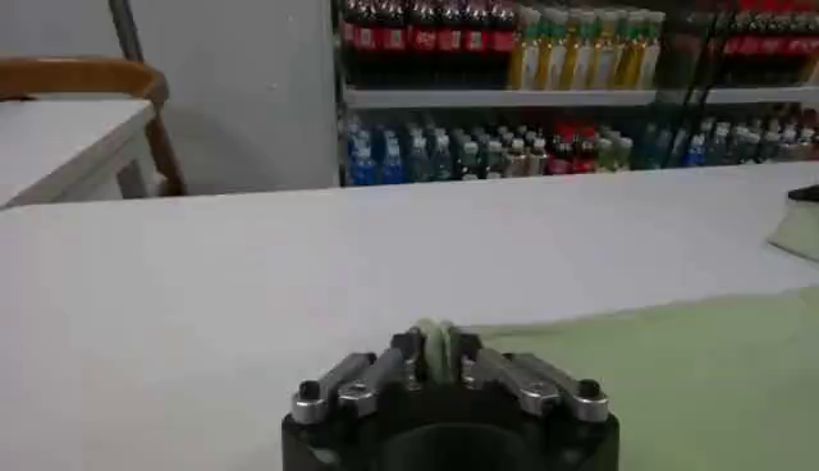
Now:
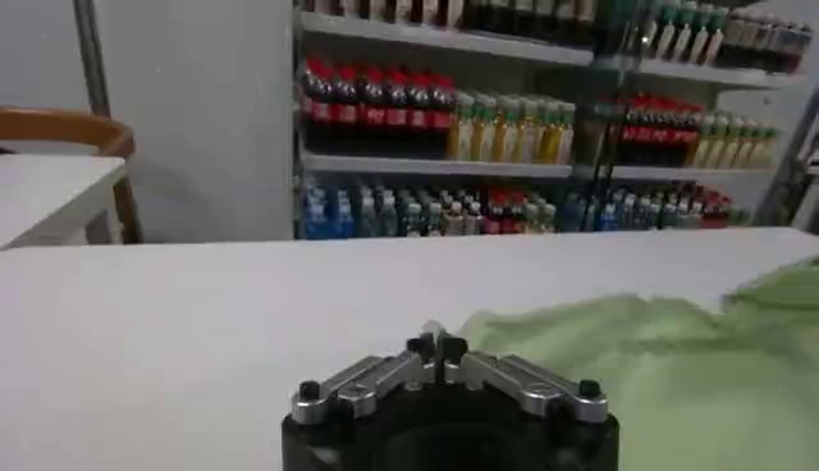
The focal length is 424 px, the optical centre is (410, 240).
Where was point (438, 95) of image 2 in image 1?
[498, 11]
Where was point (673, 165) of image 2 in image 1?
[784, 84]
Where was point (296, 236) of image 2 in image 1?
[341, 183]
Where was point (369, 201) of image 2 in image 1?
[420, 142]
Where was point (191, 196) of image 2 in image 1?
[232, 144]
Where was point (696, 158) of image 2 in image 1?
[814, 73]
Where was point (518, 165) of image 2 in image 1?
[592, 93]
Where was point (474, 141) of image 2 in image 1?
[540, 66]
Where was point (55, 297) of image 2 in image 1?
[51, 272]
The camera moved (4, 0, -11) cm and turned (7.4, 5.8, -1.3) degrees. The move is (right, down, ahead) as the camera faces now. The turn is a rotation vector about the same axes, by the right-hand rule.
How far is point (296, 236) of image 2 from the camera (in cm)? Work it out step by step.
Same point in image 1: (341, 183)
Lens distortion: small
With the camera's turn undone = (341, 183) rotated by (-7.4, -5.8, 1.3) degrees = (298, 235)
Shift in x = 298 - 296 = 2 px, too small to triangulate
Depth ≈ 115.7 cm
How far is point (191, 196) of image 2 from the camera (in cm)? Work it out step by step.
Same point in image 1: (232, 144)
Lens distortion: small
With the camera's turn undone = (232, 144) rotated by (-7.4, -5.8, 1.3) degrees = (185, 192)
Shift in x = 185 - 191 = -6 px, too small to triangulate
Depth ≈ 167.7 cm
